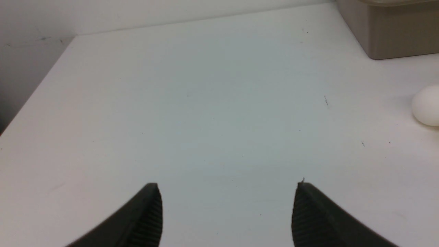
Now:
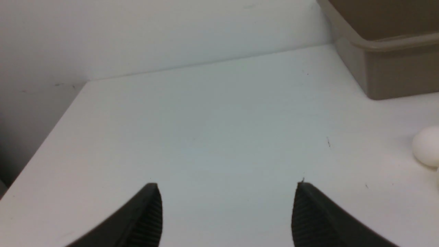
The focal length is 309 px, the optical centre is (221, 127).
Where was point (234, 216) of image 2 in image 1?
[228, 173]
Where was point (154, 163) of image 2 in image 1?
[146, 121]
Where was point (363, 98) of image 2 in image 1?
[364, 58]
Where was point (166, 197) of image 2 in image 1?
[158, 154]
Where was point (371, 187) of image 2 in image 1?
[367, 147]
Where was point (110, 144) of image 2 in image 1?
[101, 101]
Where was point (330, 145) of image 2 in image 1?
[328, 105]
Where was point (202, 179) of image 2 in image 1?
[196, 137]
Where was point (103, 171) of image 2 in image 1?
[94, 127]
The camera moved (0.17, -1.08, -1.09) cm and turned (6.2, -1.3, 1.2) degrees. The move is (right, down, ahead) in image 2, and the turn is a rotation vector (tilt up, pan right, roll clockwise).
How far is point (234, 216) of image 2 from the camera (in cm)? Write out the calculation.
In image 1: (228, 173)
Lens distortion: small
Corrected for the turn = (228, 173) rotated by (-6.2, 1.3, -1.2) degrees = (237, 208)
Disparity in y = 208 - 216 = -8 px, too small to triangulate
Depth ≈ 30.7 cm
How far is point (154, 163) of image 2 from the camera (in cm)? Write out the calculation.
In image 1: (146, 121)
Lens distortion: small
Corrected for the turn = (146, 121) rotated by (-6.2, 1.3, -1.2) degrees = (153, 156)
Disparity in y = 156 - 163 = -7 px, too small to triangulate
Depth ≈ 38.8 cm
